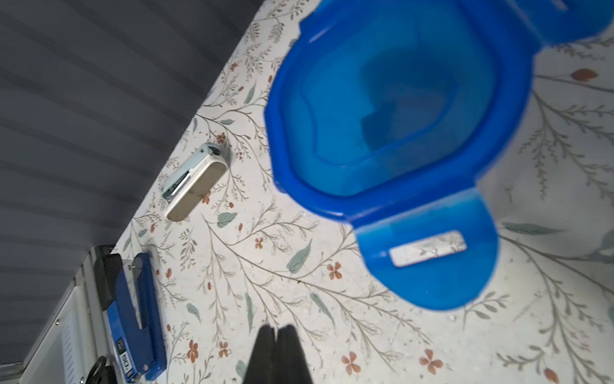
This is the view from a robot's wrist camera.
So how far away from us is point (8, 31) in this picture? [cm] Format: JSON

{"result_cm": 27.9}

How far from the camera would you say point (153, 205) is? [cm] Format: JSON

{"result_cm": 40.1}

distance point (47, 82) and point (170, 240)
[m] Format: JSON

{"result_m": 0.249}

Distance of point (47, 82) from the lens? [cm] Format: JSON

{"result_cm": 32.4}

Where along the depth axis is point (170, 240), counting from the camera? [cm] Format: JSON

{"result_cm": 35.9}

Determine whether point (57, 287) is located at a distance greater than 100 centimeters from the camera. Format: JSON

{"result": false}

